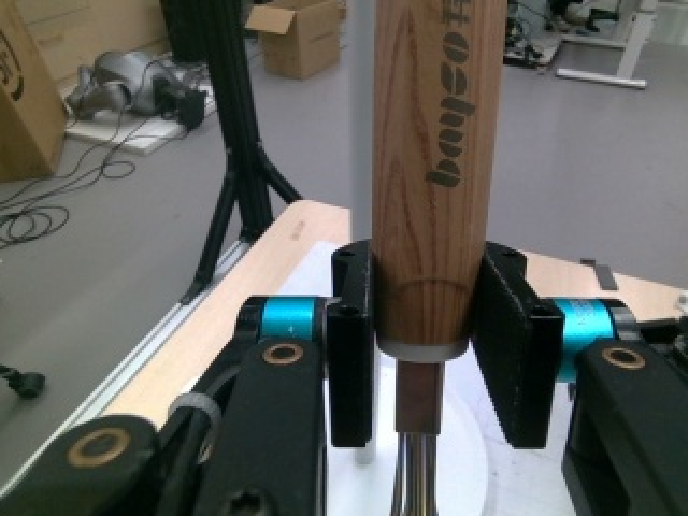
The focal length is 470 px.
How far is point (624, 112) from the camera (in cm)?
237.3
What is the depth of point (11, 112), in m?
1.632
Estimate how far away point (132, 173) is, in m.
1.877
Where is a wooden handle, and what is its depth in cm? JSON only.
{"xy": [439, 37], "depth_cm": 8.0}
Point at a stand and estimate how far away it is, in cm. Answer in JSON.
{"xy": [252, 175], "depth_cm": 143.2}
